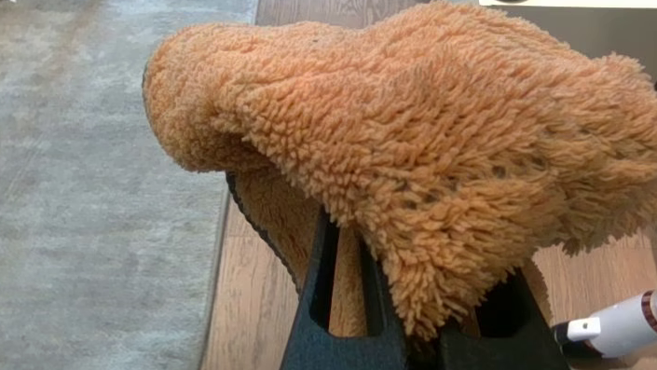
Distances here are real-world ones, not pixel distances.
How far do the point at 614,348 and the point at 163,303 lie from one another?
32.67 inches

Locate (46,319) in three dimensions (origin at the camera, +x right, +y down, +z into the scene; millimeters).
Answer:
(-549, 259, 1162)

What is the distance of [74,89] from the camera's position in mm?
1428

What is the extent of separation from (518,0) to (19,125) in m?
1.122

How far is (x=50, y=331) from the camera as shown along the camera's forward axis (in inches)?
45.28

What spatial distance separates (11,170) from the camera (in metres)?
1.323

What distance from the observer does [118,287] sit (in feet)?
3.906

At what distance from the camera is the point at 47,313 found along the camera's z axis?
3.832 ft

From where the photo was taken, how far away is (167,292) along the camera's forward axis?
1.185 metres

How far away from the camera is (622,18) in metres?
1.010

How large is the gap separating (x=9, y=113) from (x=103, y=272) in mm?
489

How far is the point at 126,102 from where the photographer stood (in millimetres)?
1409

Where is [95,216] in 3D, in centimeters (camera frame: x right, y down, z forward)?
(-49.5, 6.6, 126.5)

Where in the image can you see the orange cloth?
(431,142)

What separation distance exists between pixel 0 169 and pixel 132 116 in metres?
0.303
